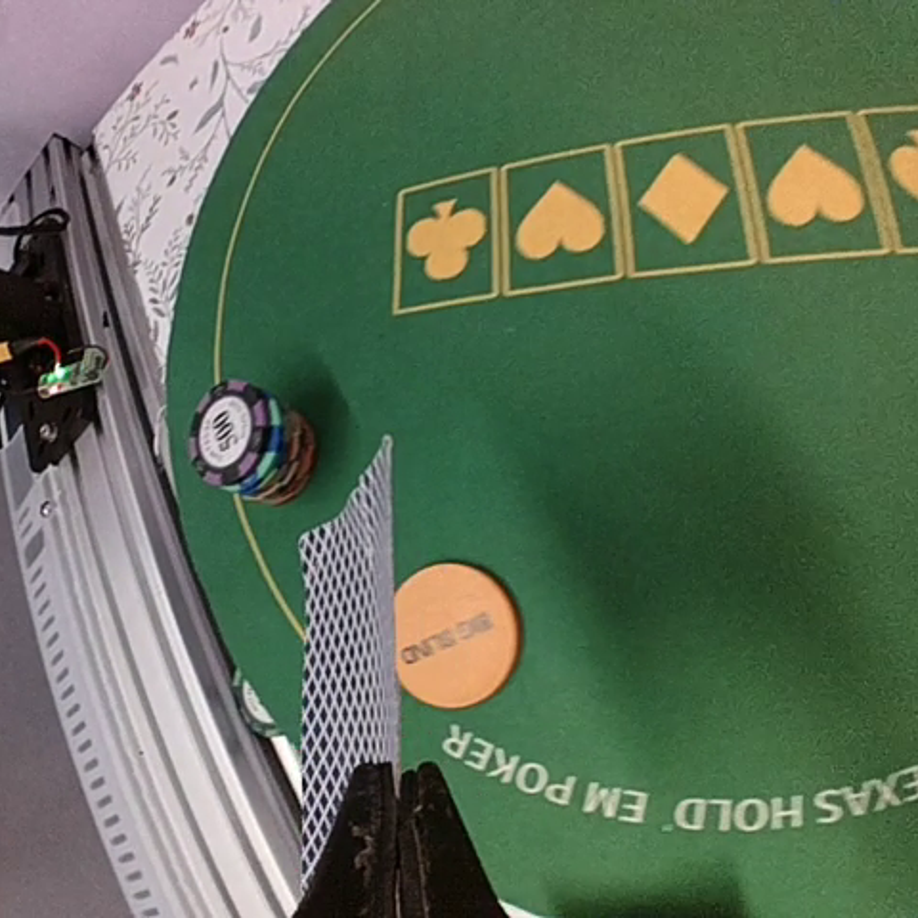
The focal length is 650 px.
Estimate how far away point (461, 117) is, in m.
0.24
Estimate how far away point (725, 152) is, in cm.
18.5
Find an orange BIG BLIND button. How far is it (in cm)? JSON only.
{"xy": [456, 616], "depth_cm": 20.7}
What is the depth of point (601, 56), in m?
0.21
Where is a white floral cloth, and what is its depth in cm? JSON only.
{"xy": [163, 138], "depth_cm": 36.8}
